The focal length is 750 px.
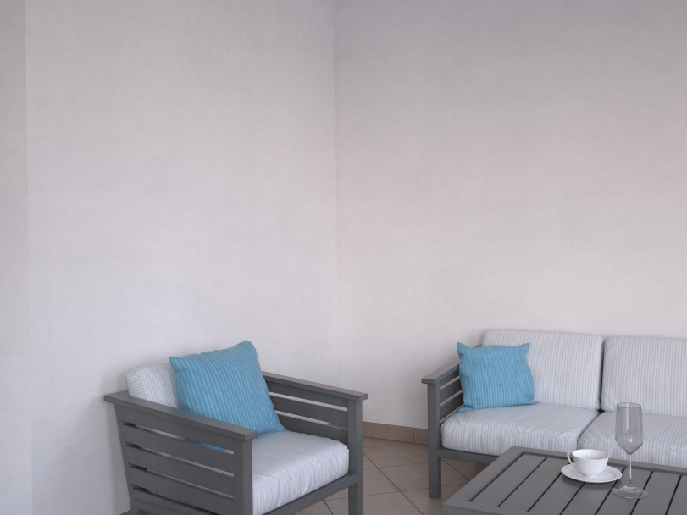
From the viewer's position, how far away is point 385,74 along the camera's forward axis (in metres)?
4.70

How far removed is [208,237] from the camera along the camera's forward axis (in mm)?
3853

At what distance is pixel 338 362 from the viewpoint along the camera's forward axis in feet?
16.2

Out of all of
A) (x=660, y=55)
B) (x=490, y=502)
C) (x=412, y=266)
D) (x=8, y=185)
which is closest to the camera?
(x=490, y=502)

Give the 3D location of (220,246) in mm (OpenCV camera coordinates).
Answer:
(-635, -56, 3931)

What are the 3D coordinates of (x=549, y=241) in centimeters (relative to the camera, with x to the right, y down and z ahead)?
(117, -9, 421)

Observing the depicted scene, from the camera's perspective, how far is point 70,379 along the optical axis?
10.3 ft

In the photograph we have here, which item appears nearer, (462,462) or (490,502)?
(490,502)

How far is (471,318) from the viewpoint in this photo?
4472 mm

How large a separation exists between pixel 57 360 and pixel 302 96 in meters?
2.22

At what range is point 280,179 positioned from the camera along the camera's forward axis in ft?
14.4

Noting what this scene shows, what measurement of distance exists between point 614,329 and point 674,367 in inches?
17.5

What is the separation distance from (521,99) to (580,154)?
1.56ft

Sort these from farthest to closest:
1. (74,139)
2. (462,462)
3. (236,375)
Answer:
(462,462) > (236,375) > (74,139)

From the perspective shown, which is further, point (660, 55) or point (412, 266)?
point (412, 266)

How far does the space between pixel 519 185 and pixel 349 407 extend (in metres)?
1.72

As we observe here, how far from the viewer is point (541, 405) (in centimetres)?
387

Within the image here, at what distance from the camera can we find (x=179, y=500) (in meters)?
3.01

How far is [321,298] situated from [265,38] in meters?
1.62

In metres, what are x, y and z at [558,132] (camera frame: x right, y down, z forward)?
(1.21, -0.70, 4.16)

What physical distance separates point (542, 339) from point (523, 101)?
1.36m

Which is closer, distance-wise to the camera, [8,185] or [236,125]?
[8,185]

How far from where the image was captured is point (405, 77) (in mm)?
4632
